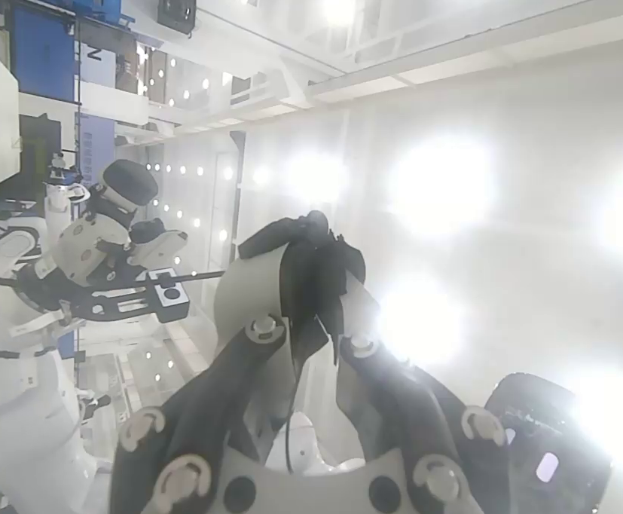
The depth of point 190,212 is 23.4 feet.
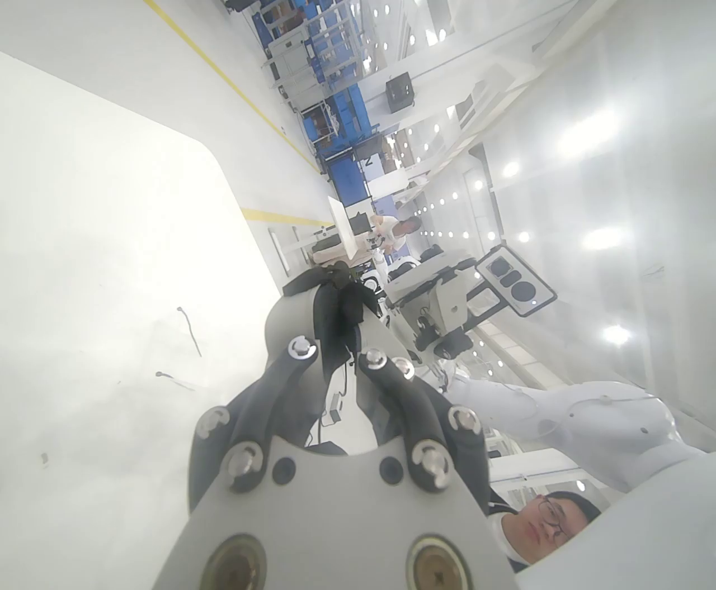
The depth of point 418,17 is 16.2 feet.
